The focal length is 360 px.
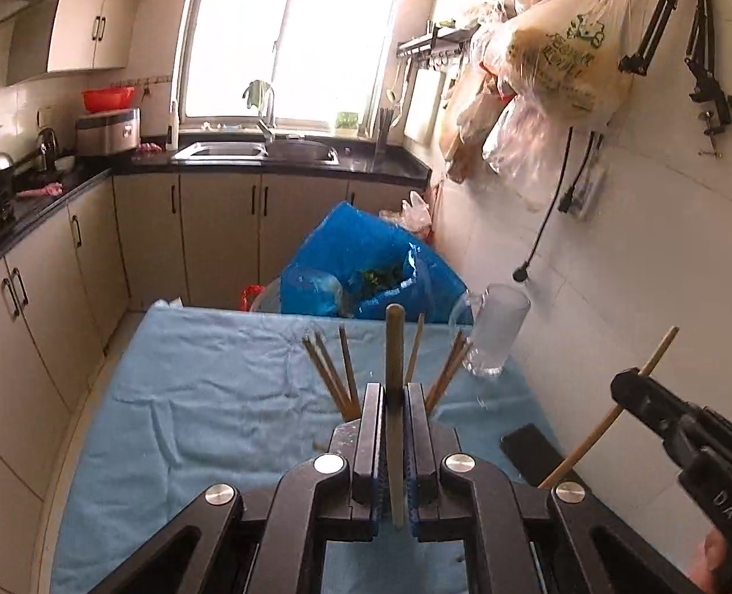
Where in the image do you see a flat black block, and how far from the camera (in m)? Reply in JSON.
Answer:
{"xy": [530, 453], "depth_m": 0.450}

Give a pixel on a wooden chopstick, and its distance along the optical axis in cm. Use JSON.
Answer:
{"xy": [393, 355], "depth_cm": 12.1}

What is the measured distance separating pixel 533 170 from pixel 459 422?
54.0cm

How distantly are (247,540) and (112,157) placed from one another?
1.732 meters

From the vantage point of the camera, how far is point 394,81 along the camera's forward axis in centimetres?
165.5

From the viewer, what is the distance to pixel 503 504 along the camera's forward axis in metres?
0.061

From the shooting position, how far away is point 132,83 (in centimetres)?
139.4

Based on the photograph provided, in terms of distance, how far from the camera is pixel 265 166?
1.347 m

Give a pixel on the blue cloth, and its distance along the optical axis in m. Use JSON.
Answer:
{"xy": [196, 412], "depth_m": 0.437}

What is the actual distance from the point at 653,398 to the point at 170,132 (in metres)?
1.927

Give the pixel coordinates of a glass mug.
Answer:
(493, 335)

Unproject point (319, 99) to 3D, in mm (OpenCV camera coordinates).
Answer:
(-282, -1113, 1772)

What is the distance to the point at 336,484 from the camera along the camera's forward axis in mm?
74

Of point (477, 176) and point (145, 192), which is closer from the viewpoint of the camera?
point (477, 176)

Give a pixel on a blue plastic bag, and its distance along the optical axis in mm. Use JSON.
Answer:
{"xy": [363, 263], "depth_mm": 922}

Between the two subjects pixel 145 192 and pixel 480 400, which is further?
pixel 145 192

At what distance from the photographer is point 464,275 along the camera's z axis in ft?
3.652

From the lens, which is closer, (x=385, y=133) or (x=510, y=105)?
(x=510, y=105)

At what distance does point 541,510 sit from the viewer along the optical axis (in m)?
0.061

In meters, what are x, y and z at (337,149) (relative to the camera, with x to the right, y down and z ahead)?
(-0.162, -0.792, 1.792)

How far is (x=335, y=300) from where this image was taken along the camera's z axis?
883mm

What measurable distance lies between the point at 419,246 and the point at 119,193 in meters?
1.357
